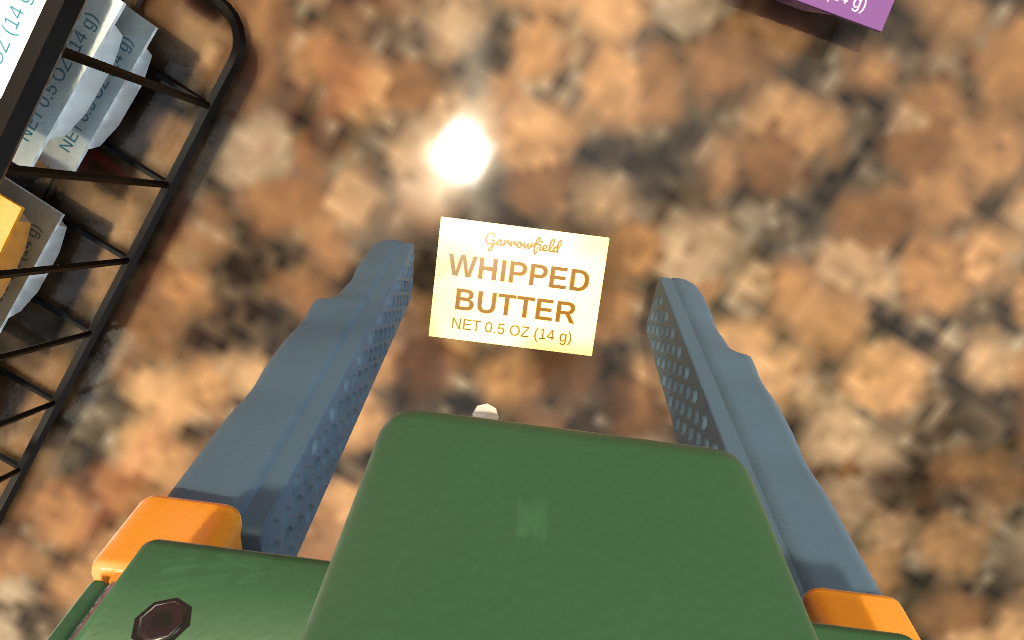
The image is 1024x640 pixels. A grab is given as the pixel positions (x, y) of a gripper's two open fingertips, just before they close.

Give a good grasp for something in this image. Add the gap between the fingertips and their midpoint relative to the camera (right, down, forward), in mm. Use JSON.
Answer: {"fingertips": [[506, 371], [530, 189]], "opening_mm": 59, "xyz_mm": [2, -12, 192]}

